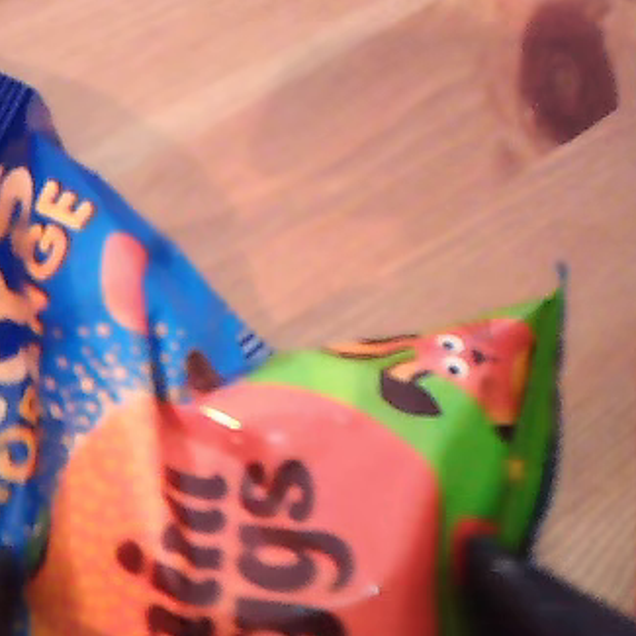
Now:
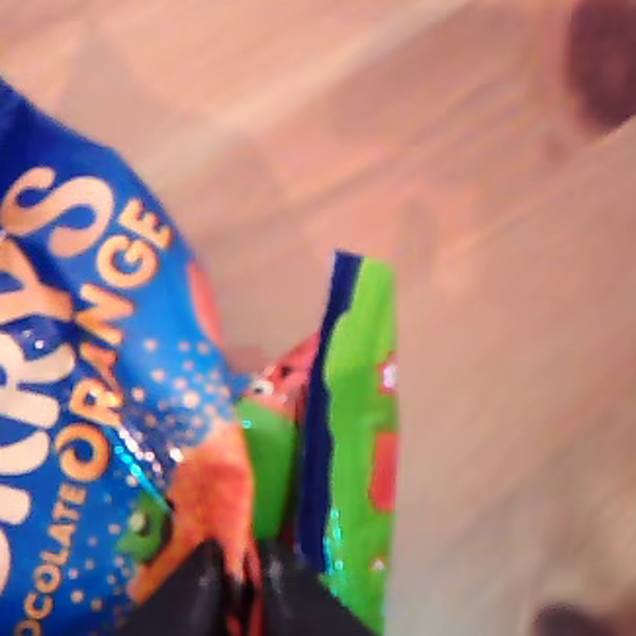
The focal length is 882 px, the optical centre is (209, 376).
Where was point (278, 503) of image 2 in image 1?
moved
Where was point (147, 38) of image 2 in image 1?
[96, 21]
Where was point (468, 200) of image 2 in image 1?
[422, 206]
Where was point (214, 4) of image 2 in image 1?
out of view
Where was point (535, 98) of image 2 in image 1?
[489, 107]
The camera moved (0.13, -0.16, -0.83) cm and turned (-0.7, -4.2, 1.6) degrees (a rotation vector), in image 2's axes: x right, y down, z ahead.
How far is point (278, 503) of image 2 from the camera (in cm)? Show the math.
In image 1: it moved, so can't triangulate
Depth by eye ≈ 12.0 cm
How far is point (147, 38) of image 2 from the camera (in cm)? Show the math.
In image 1: (96, 21)
Lens distortion: small
Without the rotation = (96, 21) rotated by (0.7, 4.2, -1.6) degrees = (151, 13)
Disparity in y = 13 - 38 = -25 px
Pixels from centre = 13 - 376 = -363 px
Depth = (focal length × move down - pixels from centre × move ahead) / disparity = (882 × (-0.16) - (-363) × (-0.83)) / (-25) = (-141.12 - 301.29) / (-25) = -442.41 / (-25) = 17.7 cm
